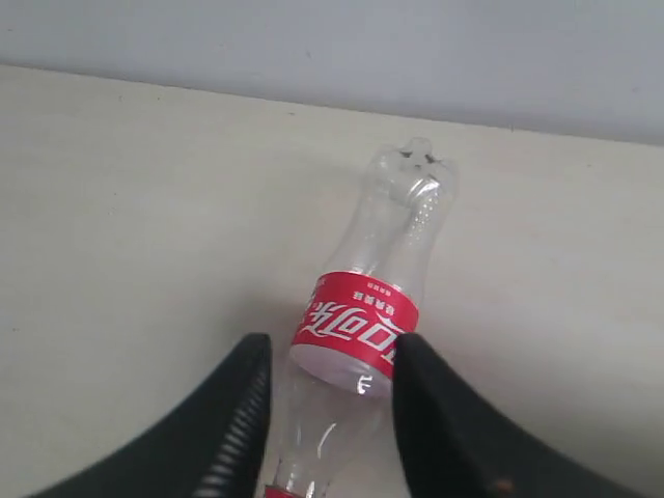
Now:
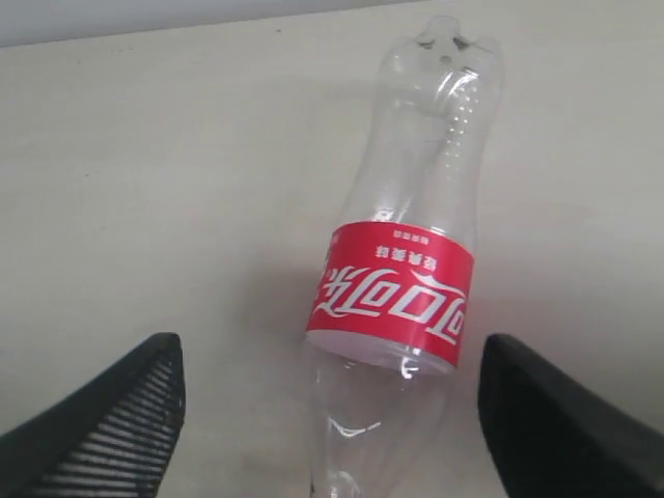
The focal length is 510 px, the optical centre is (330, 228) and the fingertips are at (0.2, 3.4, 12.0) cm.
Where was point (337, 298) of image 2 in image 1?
[321, 323]
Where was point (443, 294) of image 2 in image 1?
[395, 333]
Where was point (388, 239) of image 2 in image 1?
[363, 287]
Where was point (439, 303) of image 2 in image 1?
[392, 339]
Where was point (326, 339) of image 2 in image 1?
[306, 354]
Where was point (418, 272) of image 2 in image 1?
[381, 314]
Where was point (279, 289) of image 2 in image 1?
[265, 316]
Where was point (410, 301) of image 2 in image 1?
[373, 333]
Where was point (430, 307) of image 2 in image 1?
[386, 340]
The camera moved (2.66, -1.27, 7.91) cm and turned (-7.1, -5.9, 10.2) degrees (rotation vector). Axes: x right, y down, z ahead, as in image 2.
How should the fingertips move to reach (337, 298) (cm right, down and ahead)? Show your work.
Match in image 1: (321, 323)
Lens distortion: small
With the camera's turn undone = (321, 323) rotated by (7.1, 5.9, -10.2) degrees = (384, 255)
Disparity in x = 384 - 337 = 47 px
Pixels from centre = 384 - 330 = 54 px
Depth = (focal length * move right - pixels from centre * move ahead) / disparity = (510 * 2.66 - 54 * 7.91) / 47 = (1356.6 - 427.14) / 47 = 929.46 / 47 = 19.8 cm
Right of the camera = (x - centre x) * depth / focal length = (337 - 330) * 19.8 / 510 = 0.3 cm
Down from the camera = (y - centre y) * depth / focal length = (298 - 228) * 19.8 / 510 = 2.7 cm
Offset = (right, down, depth) - fingertips = (0.3, 2.7, 19.8) - (0.2, 3.4, 12.0) = (0.1, -0.7, 7.8) cm
Would the fingertips close on that exact spot? no
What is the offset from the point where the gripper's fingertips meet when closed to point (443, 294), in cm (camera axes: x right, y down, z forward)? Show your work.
Match in image 1: (395, 333)
Lens distortion: small
With the camera's turn undone = (395, 333) rotated by (7.1, 5.9, -10.2) degrees = (460, 252)
Disparity in y = 252 - 294 = -42 px
Pixels from centre = 252 - 228 = 24 px
Depth = (focal length * move down - pixels from centre * move ahead) / disparity = (510 * (-1.27) - 24 * 7.91) / (-42) = (-647.7 - 189.84) / (-42) = -837.54 / (-42) = 19.9 cm
Right of the camera = (x - centre x) * depth / focal length = (443 - 330) * 19.9 / 510 = 4.4 cm
Down from the camera = (y - centre y) * depth / focal length = (294 - 228) * 19.9 / 510 = 2.6 cm
Offset = (right, down, depth) - fingertips = (4.4, 2.6, 19.9) - (0.2, 3.4, 12.0) = (4.2, -0.8, 7.9) cm
Would the fingertips close on that exact spot? no
